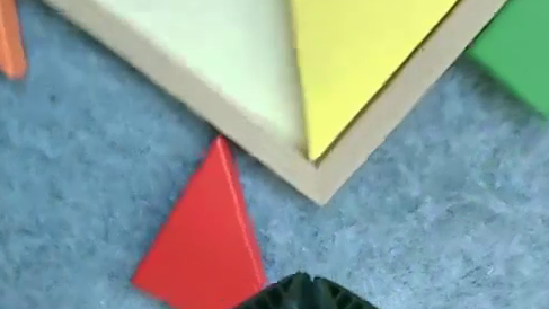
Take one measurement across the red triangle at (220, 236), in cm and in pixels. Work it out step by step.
Physical size ≈ 3.5 cm
Endpoints: (173, 209), (262, 261)
Apparent size = √((262 − 173)² + (261 − 209)²) = 103 px
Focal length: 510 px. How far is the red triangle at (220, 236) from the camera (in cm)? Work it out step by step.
Depth = focal length × physical size / apparent size = 510 × 3.5 / 103 = 17.3 cm
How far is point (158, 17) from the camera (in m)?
0.156
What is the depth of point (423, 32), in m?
0.149
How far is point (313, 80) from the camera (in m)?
0.155
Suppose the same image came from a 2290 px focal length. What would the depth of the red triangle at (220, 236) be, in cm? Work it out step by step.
Depth = focal length × physical size / apparent size = 2290 × 3.5 / 103 = 77.8 cm
